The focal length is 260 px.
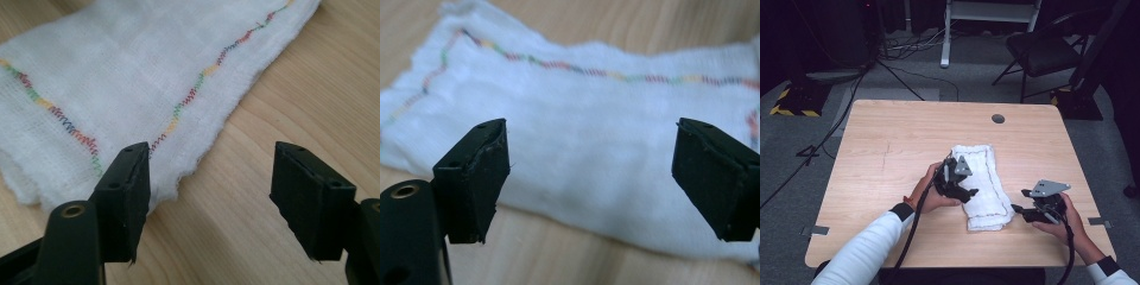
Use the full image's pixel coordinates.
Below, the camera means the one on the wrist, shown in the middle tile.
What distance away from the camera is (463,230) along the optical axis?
7.3 cm

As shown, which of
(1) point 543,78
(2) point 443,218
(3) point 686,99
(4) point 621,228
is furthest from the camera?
(1) point 543,78

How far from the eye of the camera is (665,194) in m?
0.149

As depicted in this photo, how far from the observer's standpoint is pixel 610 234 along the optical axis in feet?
0.465

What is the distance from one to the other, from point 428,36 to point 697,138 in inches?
9.50

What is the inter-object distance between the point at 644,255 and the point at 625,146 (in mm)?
65

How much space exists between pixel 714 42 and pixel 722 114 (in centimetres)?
7.4

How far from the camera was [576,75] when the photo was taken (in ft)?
0.642

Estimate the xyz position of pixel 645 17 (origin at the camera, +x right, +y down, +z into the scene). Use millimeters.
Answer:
(65, -108, 220)

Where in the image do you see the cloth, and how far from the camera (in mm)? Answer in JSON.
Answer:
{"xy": [589, 131], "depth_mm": 173}

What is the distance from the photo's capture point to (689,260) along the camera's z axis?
0.133m

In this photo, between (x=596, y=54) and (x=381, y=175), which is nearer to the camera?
(x=381, y=175)

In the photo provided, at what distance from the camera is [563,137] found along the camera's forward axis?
6.79 inches

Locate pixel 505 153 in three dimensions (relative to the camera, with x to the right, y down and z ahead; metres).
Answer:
(-0.023, 0.004, 0.094)

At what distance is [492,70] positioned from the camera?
0.671 ft

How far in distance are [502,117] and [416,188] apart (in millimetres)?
119

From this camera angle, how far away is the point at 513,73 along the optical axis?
201mm

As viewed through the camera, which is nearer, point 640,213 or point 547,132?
point 640,213
